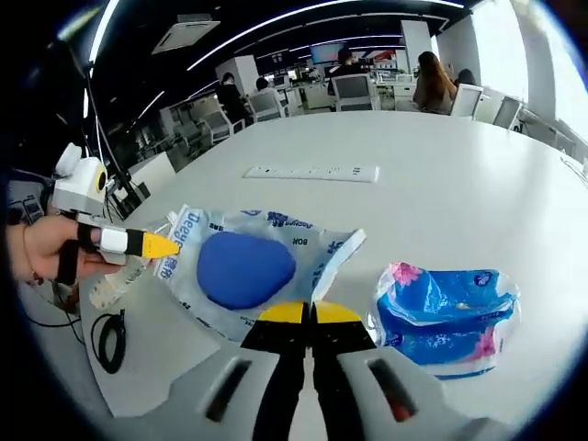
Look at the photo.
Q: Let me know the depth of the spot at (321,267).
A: 135 mm.
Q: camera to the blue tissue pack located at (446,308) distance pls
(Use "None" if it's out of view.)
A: 111 mm.
